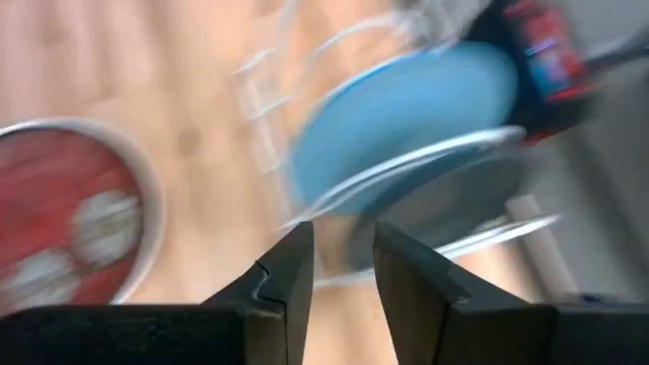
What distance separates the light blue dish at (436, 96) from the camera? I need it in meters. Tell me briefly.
The depth is 0.254 meters.
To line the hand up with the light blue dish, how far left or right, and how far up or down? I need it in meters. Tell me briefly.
Adjust 0.076 meters to the right and 0.026 meters up.
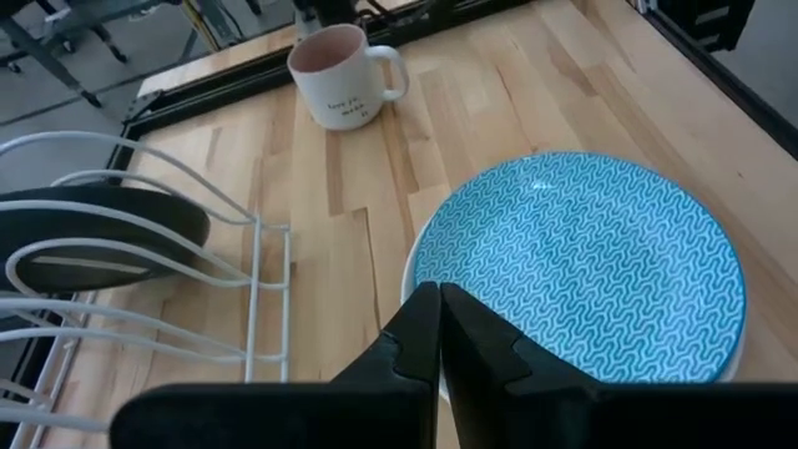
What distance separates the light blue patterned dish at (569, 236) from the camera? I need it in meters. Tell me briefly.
The depth is 0.316 meters.
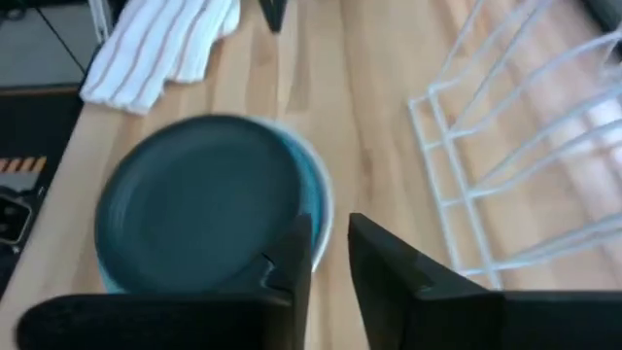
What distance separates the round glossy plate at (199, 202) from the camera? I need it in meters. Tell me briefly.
The depth is 0.318 meters.
